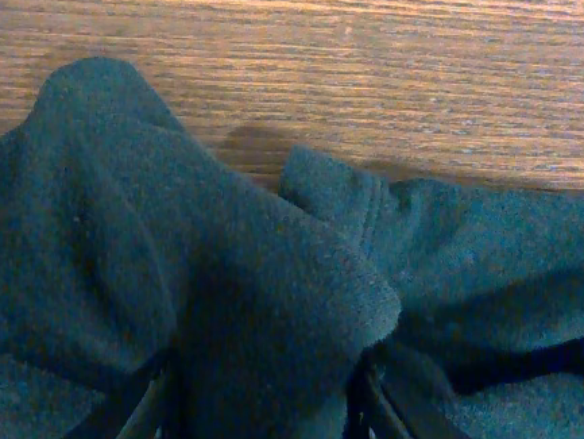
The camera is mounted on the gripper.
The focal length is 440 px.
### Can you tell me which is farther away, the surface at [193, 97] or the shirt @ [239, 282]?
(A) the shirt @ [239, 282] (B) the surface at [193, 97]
B

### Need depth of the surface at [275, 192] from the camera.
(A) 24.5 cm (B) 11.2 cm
B

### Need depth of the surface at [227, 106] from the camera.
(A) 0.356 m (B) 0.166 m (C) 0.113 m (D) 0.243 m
C

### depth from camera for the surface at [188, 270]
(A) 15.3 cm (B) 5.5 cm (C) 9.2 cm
C

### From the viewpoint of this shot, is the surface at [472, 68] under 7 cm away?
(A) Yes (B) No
B

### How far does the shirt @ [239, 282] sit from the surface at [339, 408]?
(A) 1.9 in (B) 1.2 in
B

